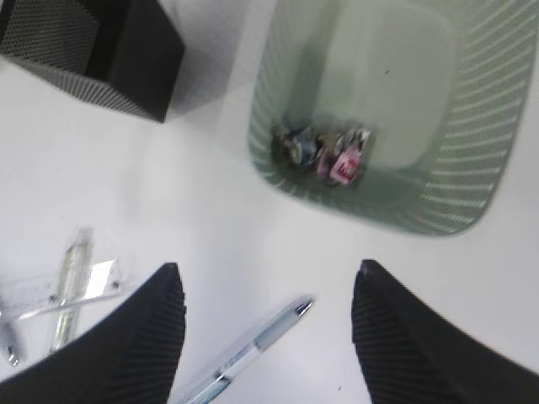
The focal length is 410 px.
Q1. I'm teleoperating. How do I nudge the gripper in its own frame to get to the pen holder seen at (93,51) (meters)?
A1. Move the gripper 0.136 meters to the left, 0.033 meters up and 0.257 meters forward.

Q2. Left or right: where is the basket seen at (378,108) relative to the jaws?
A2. Going by the photo, right.

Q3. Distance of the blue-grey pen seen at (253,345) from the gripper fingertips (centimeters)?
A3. Estimated at 21.6 centimeters.

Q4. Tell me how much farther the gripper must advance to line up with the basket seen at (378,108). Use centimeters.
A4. 22.4 centimeters forward.

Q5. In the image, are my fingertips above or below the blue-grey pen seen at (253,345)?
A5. The fingertips appear above the blue-grey pen seen at (253,345) in the image.

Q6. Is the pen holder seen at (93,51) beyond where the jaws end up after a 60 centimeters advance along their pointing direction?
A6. no

